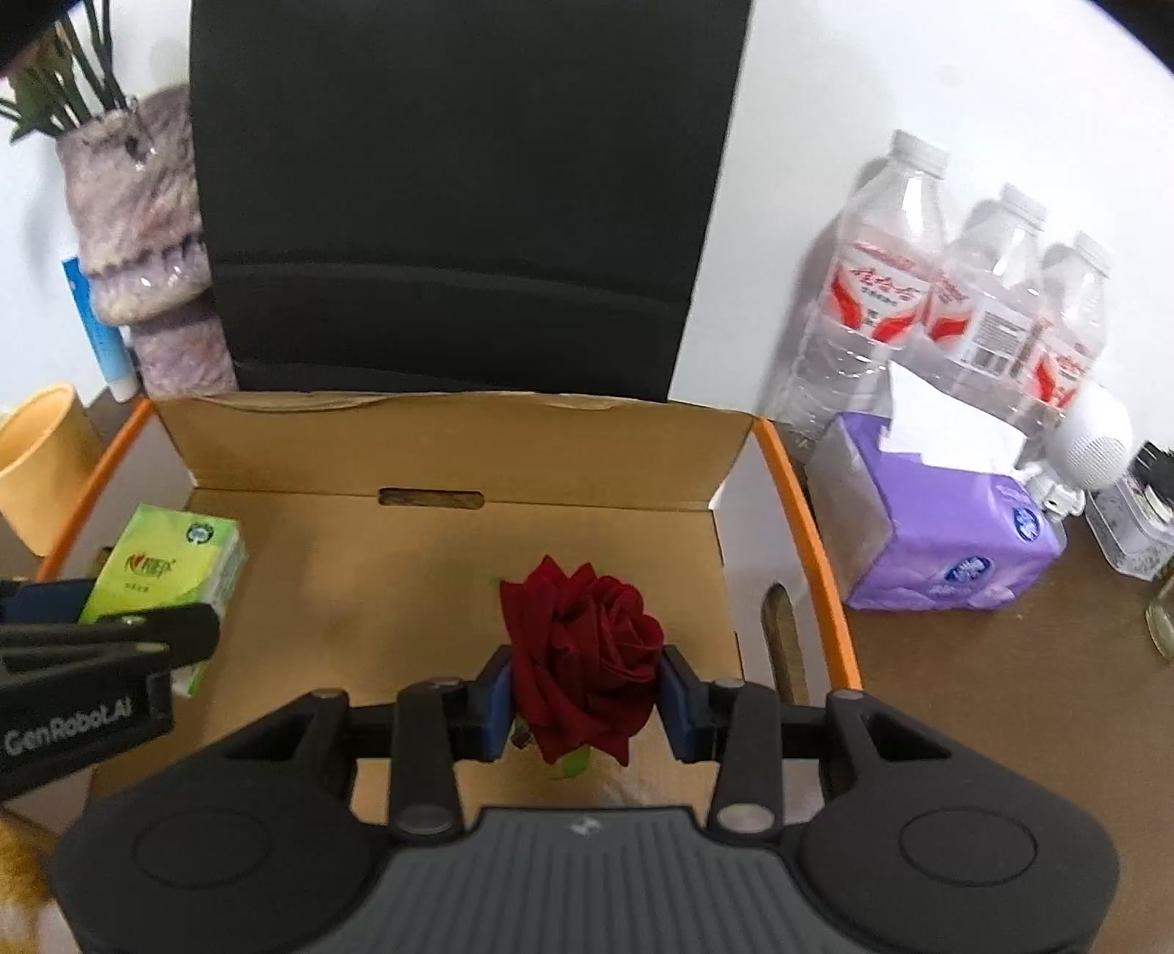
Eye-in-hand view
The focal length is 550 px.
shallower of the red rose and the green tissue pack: the red rose
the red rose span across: 3.5 centimetres
